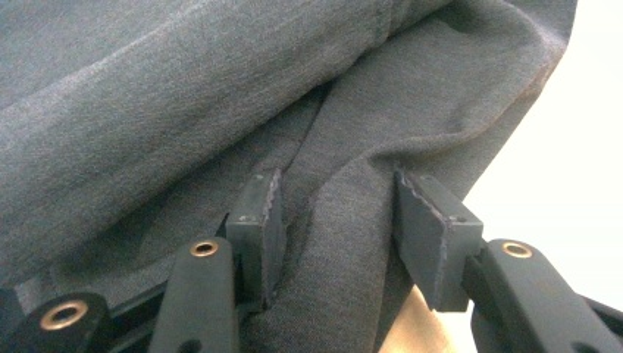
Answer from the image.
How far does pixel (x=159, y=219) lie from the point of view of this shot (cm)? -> 11.6 centimeters
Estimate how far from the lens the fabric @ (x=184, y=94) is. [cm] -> 9.4 centimeters
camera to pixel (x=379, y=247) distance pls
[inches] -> 3.6 inches
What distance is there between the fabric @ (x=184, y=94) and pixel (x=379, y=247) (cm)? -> 7.2 centimeters
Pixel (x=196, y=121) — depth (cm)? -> 9.1 centimeters
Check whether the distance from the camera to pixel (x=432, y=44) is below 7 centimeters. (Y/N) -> N
